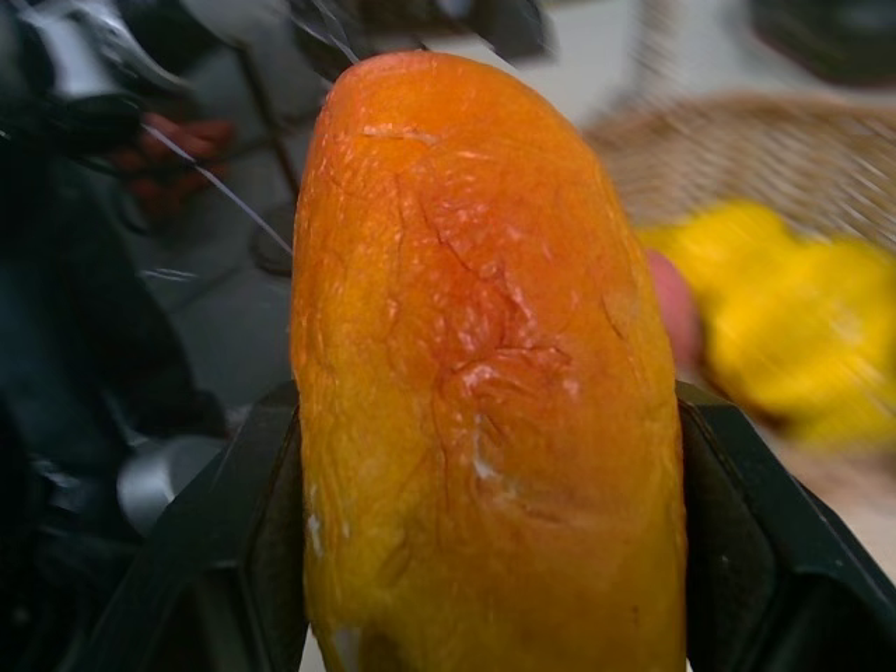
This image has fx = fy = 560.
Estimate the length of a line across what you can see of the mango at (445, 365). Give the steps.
Real size ≈ 4.6 cm
Edges: (294, 373), (671, 355)
Size in the image = √((671 − 294)² + (373 − 355)²) = 377 px
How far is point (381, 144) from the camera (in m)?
0.071
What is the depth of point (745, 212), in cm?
24.8
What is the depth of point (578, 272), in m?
0.063
